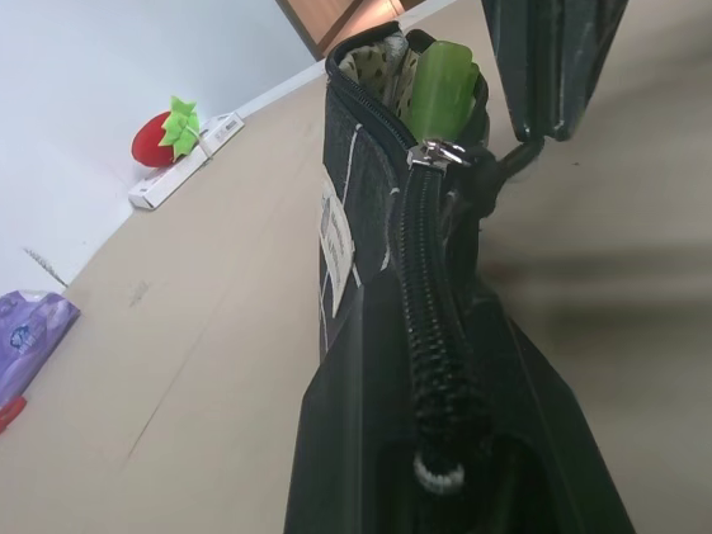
Between the spot at pixel (335,58) and the spot at pixel (433,198), the one lying at greater depth is the spot at pixel (335,58).
Straight-line distance, the spot at pixel (122,222) to the spot at pixel (595,457): 74 cm.
The distance from the camera to the spot at pixel (595,457) is 6 cm.
Measured from the camera, the spot at pixel (576,283) is 17 cm away.
The spot at pixel (122,222) sits 71 cm from the camera.
